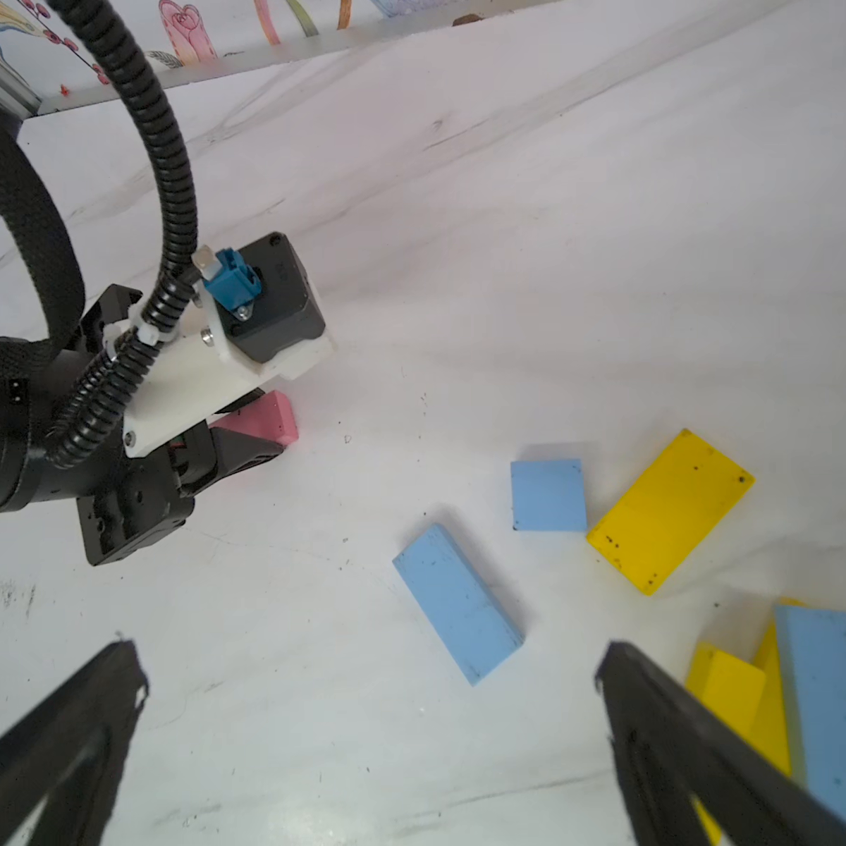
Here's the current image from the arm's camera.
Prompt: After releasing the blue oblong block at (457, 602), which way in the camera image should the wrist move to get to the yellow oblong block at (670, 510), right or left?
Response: right

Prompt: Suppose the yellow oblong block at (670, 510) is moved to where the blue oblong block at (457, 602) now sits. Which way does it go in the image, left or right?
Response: left

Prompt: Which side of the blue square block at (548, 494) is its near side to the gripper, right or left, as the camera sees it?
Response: left

